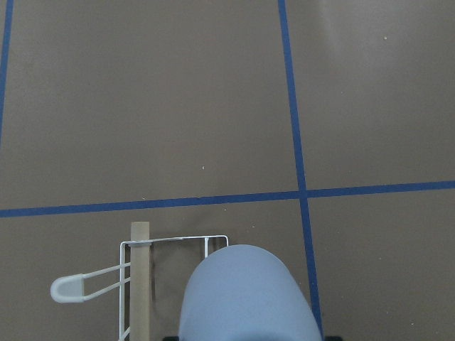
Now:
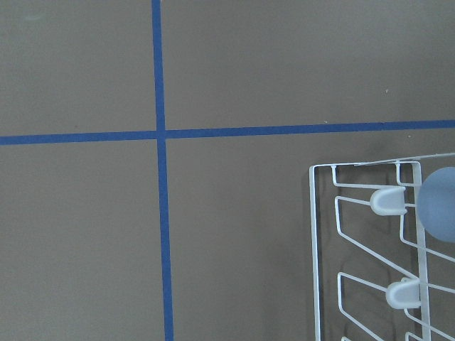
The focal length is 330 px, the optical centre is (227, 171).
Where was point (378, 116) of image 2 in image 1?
[194, 192]
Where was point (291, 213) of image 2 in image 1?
[105, 289]
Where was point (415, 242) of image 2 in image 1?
hidden
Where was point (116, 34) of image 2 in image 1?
out of view
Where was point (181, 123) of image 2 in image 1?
[9, 203]
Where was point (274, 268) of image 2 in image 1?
out of view
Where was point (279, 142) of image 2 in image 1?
[97, 219]
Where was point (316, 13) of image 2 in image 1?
[139, 101]
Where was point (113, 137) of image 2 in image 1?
out of view
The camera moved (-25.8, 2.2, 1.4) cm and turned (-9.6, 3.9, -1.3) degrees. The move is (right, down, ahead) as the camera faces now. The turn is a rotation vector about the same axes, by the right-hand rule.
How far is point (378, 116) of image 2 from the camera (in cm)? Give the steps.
Match in image 1: (194, 192)
Lens distortion: small
Without the rotation = (194, 192) rotated by (9.6, -3.9, 1.3) degrees = (171, 135)
Shift in x = 171 - 378 = -207 px
Pixels from centre = 171 - 227 = -56 px
Depth = (focal length * move right - pixels from centre * move ahead) / shift = (330 * (-25.8) - (-56) * 1.4) / (-207) = (-8514 - (-78.4)) / (-207) = -8435.6 / (-207) = 40.8 cm
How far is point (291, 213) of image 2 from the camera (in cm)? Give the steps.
Match in image 1: (105, 289)
Lens distortion: small
Without the rotation = (105, 289) rotated by (9.6, -3.9, 1.3) degrees = (83, 229)
Shift in x = 83 - 291 = -208 px
Pixels from centre = 83 - 227 = -144 px
Depth = (focal length * move right - pixels from centre * move ahead) / shift = (330 * (-25.8) - (-144) * 1.4) / (-208) = (-8514 - (-201.6)) / (-208) = -8312.4 / (-208) = 40.0 cm
